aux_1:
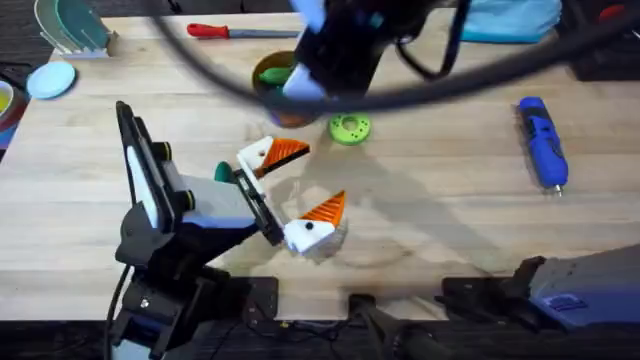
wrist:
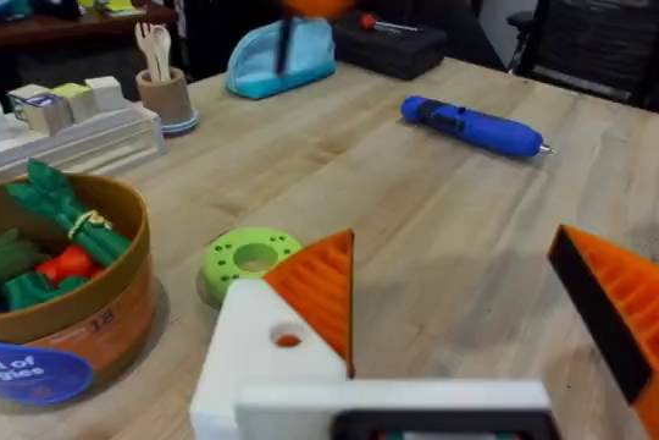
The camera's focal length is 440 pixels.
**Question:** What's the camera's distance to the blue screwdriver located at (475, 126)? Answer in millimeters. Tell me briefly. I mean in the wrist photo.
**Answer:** The z-distance from the camera to the blue screwdriver located at (475, 126) is 611 millimetres.

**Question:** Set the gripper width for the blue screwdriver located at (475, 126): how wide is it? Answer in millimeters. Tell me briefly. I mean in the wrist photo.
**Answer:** The real width of the blue screwdriver located at (475, 126) is roughly 46 millimetres.

